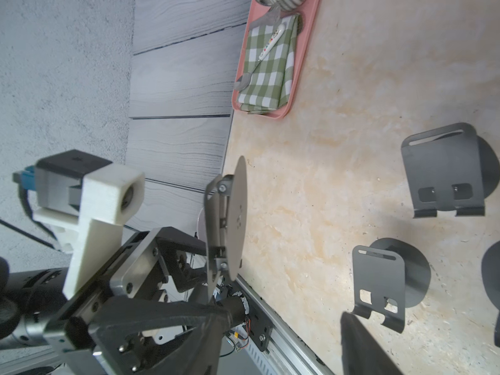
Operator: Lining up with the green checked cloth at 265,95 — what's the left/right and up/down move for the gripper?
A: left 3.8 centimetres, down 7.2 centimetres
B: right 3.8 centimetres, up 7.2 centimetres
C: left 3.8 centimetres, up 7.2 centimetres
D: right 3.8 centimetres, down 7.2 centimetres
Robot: C: left 3.8 centimetres, up 7.2 centimetres
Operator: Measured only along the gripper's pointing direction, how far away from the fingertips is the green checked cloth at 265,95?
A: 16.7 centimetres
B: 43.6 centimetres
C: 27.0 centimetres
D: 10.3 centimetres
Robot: B: 43.6 centimetres
